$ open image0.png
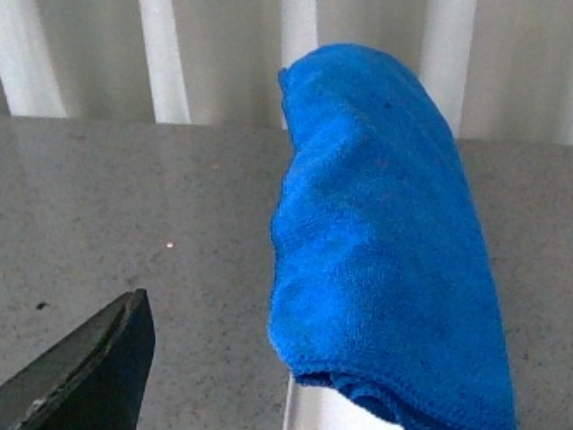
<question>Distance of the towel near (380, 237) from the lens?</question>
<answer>It's roughly 33cm from the lens.</answer>
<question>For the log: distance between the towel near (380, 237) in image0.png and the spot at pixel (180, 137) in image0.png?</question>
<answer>Close to 44cm.</answer>
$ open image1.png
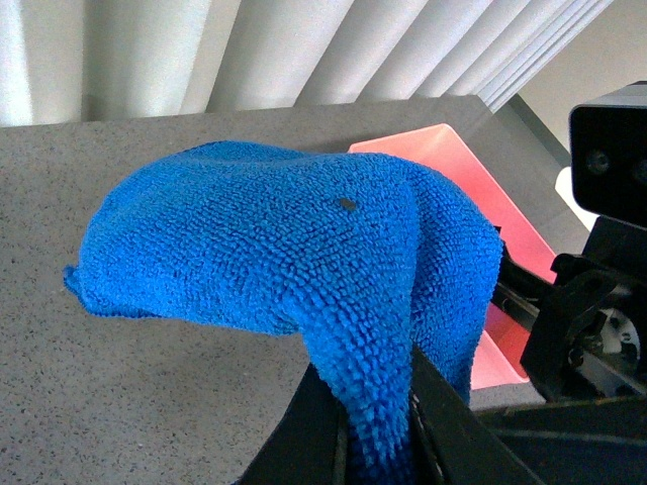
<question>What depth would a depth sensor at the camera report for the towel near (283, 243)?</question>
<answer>About 8cm.</answer>
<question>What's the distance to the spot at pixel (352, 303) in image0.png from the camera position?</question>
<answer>It's 30cm away.</answer>
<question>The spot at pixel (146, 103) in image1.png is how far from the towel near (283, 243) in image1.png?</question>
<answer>Around 49cm.</answer>
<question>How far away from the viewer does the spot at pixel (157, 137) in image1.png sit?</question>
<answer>About 49cm from the camera.</answer>
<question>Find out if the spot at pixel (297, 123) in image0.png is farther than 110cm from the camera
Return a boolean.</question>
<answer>False</answer>
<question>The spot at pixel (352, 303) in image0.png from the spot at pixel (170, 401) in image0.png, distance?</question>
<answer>20cm</answer>
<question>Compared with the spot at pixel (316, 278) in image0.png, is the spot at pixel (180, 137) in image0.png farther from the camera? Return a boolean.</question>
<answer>True</answer>
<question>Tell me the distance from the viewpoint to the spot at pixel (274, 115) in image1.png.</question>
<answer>Around 62cm.</answer>
